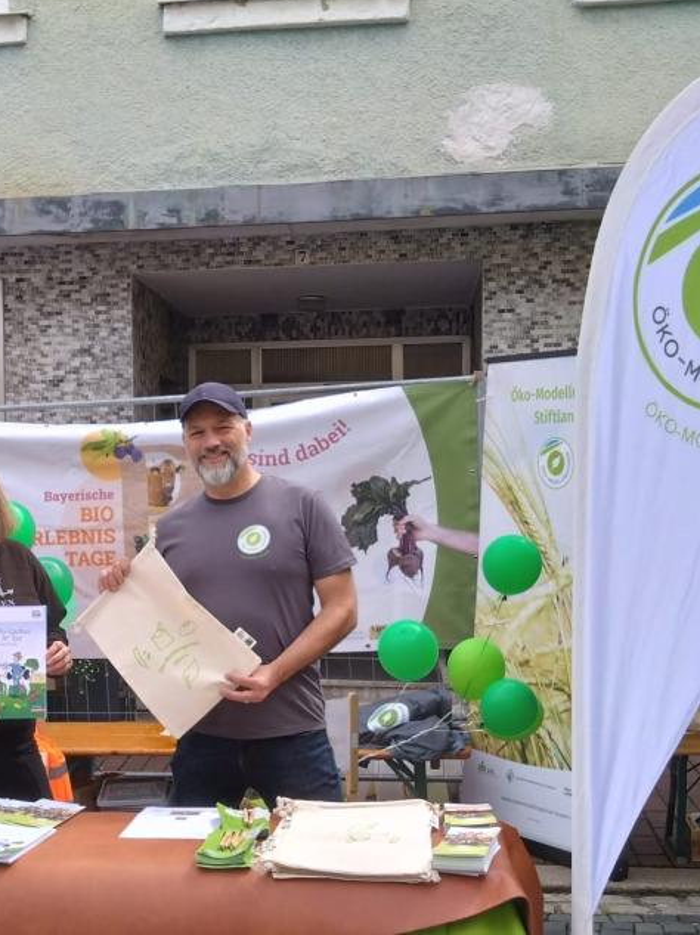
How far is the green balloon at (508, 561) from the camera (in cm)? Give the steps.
Endpoints: (511, 534), (511, 596)
Actual size ≈ 22.6 cm
Apparent size = 596 − 534 = 62 px
Focal length ≈ 1430 px
Distance from the camera = focal length × actual size / apparent size = 1430 × 22.6 / 62 = 521.3 cm
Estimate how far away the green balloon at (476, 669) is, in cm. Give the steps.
Endpoints: (475, 636), (475, 700)
Actual size ≈ 22.5 cm
Apparent size = 700 − 636 = 64 px
Distance from the camera = focal length × actual size / apparent size = 1430 × 22.5 / 64 = 502.7 cm
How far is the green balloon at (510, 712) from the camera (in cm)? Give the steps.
Endpoints: (478, 708), (543, 708)
Actual size ≈ 21.5 cm
Apparent size = 543 − 478 = 65 px
Distance from the camera = focal length × actual size / apparent size = 1430 × 21.5 / 65 = 473.0 cm
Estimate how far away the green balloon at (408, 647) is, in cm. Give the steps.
Endpoints: (375, 650), (440, 650)
Actual size ≈ 22.7 cm
Apparent size = 440 − 375 = 65 px
Distance from the camera = focal length × actual size / apparent size = 1430 × 22.7 / 65 = 499.4 cm
